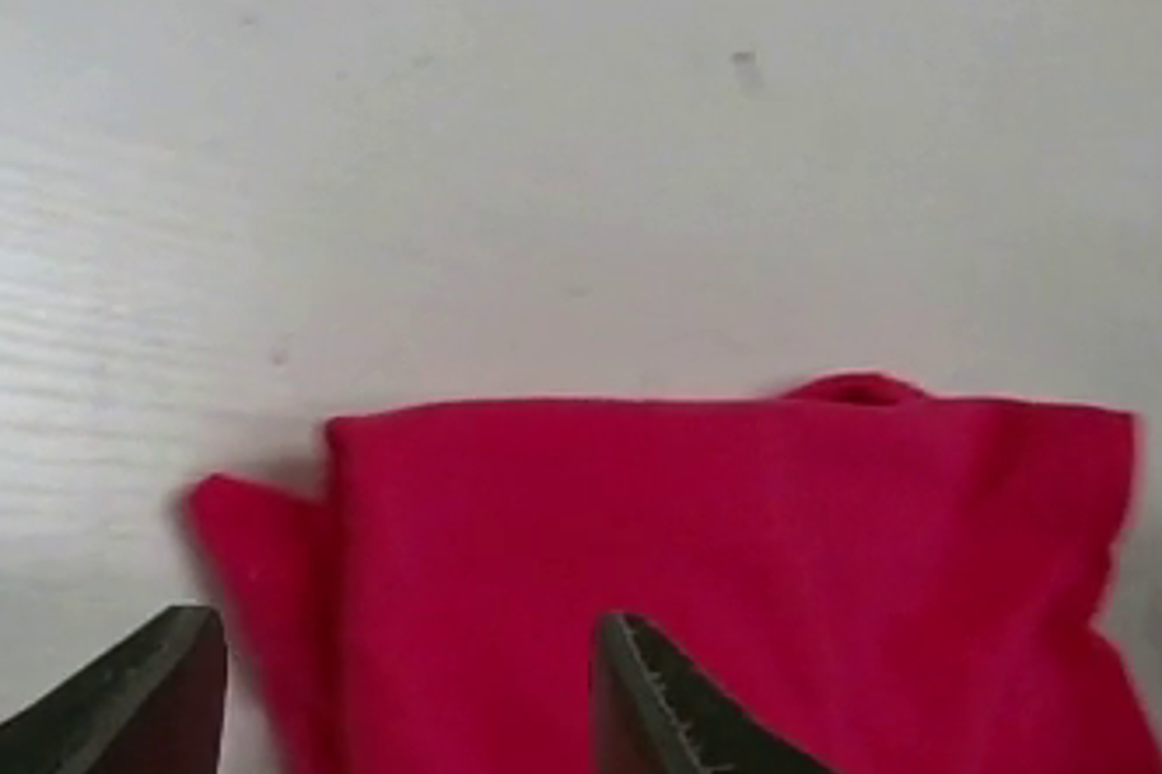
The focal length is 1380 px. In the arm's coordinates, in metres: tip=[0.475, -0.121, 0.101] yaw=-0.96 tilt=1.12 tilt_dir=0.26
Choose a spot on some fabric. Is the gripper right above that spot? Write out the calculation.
Fabric: pixel (876, 558)
Going straight down, the gripper lands at: (104, 642)
Gap right in the image ≈ 0.174 m
Gap up in the image ≈ 0.020 m
Image right, in the arm's axes = (cos(yaw), sin(yaw)) = (cos(-0.96), sin(-0.96)) = (0.574, -0.819)
Image up, in the arm's axes = (-sin(yaw), cos(yaw)) = (0.819, 0.574)
Move = gap right × image right + gap up × image up = 0.174 × (0.574, -0.819) + 0.020 × (0.819, 0.574) = (0.116, -0.131) m
Goal = tip + move = (0.475, -0.121) + (0.116, -0.131) = (0.591, -0.252) m
Distance to move = √(0.116² + (-0.131)²) = 0.175 m
Lined up (within 0.02 m)? 0.175 ≥ 0.02, so no
